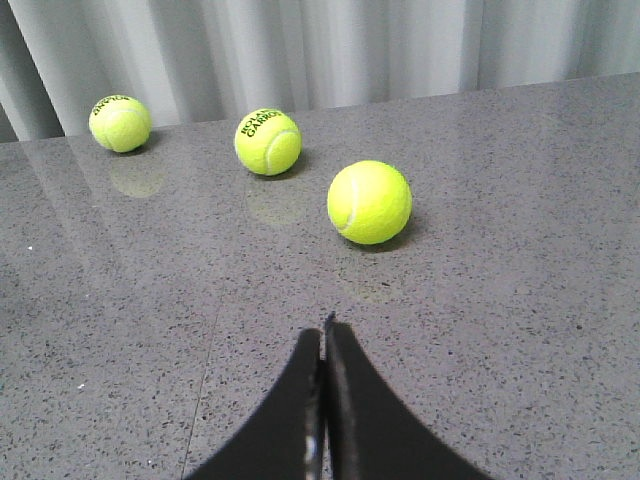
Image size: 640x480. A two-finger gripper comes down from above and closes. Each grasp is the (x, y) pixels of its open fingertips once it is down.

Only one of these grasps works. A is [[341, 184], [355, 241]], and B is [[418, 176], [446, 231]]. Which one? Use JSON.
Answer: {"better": "A", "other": "misses"}

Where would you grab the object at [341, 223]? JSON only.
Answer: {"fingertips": [[317, 210], [421, 208]]}

